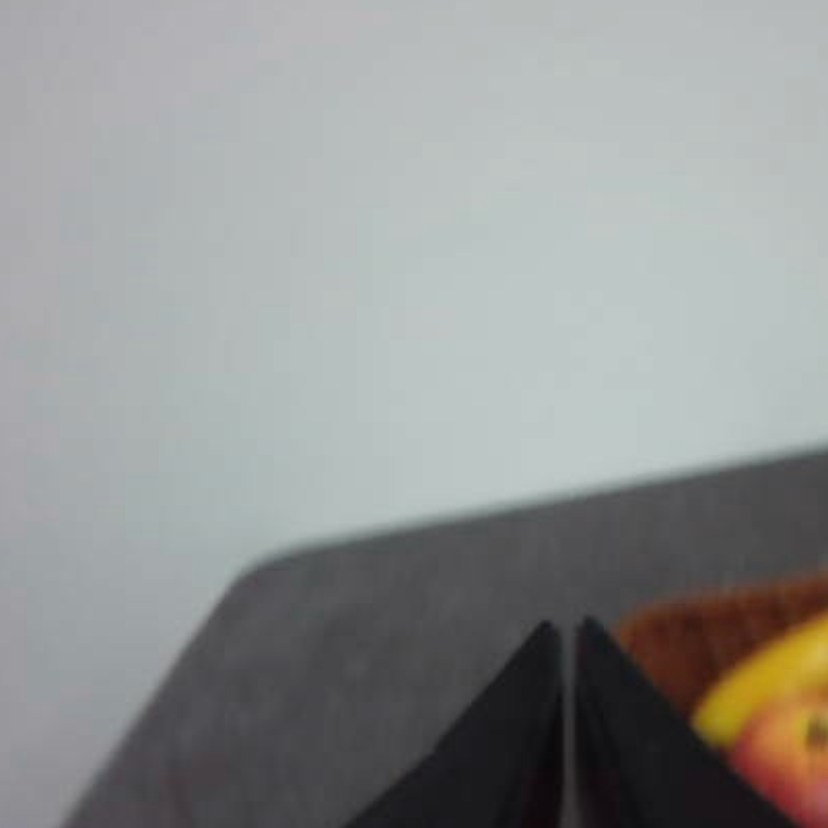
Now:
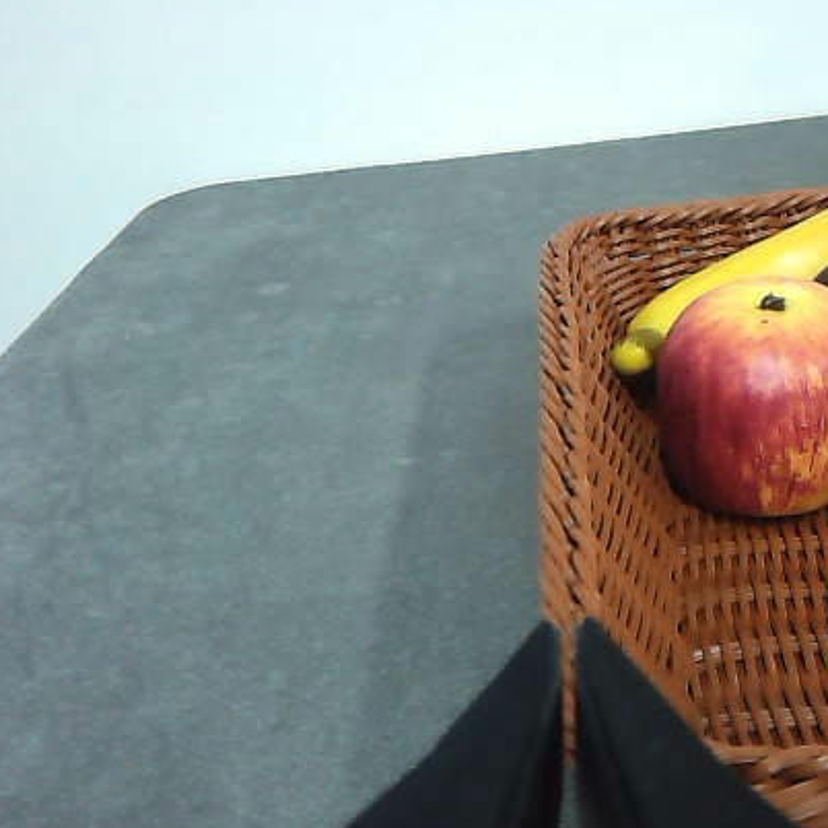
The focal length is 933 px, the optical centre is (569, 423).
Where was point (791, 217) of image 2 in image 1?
[823, 600]
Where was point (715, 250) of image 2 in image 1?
[759, 633]
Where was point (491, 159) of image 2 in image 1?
[544, 506]
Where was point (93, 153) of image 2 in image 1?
[192, 530]
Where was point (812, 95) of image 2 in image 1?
out of view
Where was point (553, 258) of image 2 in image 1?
hidden
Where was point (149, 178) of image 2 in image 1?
[239, 547]
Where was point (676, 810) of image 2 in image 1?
on the gripper
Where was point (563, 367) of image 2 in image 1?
hidden
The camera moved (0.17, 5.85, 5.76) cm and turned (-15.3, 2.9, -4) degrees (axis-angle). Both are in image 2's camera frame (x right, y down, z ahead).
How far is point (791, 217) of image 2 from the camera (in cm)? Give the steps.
In image 1: (823, 600)
Lens distortion: small
With the camera's turn undone = (823, 600) rotated by (15.3, -2.9, 4) degrees = (765, 363)
Parallax in y = 363 - 217 = 146 px
Pixels from centre = 363 - 423 = -60 px
Depth = (focal length * move down - pixels from centre * move ahead) / parallax = (933 * 5.85 - (-60) * 5.76) / 146 = (5458.05 - (-345.6)) / 146 = 5803.65 / 146 = 39.8 cm
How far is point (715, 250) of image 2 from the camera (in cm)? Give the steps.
In image 1: (759, 633)
Lens distortion: small
With the camera's turn undone = (759, 633) rotated by (15.3, -2.9, 4) degrees = (700, 390)
Parallax in y = 390 - 250 = 140 px
Pixels from centre = 390 - 423 = -33 px
Depth = (focal length * move down - pixels from centre * move ahead) / parallax = (933 * 5.85 - (-33) * 5.76) / 140 = (5458.05 - (-190.08)) / 140 = 5648.13 / 140 = 40.3 cm
